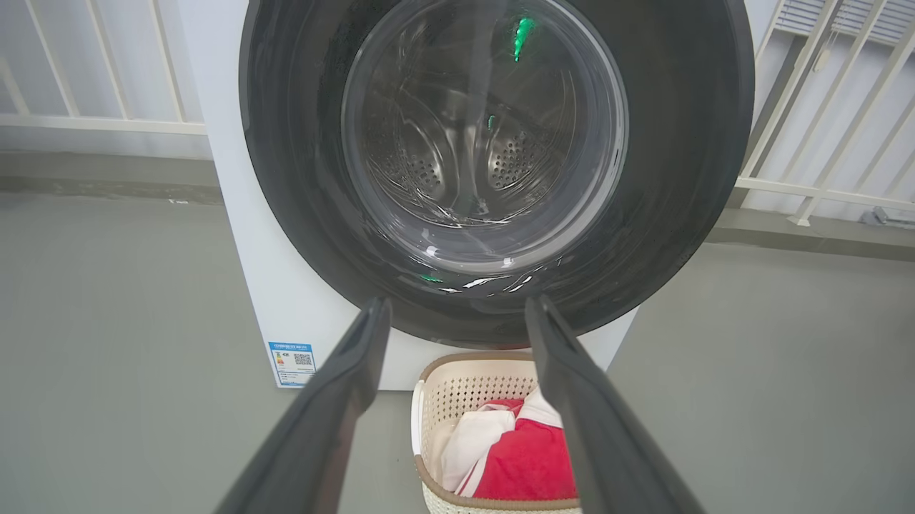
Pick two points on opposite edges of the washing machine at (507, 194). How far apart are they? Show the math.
Real span ~ 60.6 cm
Edges: (223, 194), (728, 194)
Apparent span = 728 - 223 = 505 px
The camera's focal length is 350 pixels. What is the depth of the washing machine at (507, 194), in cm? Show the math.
Distance from the camera = focal length * real span / apparent span = 350 * 60.6 / 505 = 42.0 cm
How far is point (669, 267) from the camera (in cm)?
44.9
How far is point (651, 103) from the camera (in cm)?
38.2
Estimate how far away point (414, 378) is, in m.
0.639
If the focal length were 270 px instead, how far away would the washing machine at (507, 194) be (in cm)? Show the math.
Distance from the camera = focal length * real span / apparent span = 270 * 60.6 / 505 = 32.4 cm
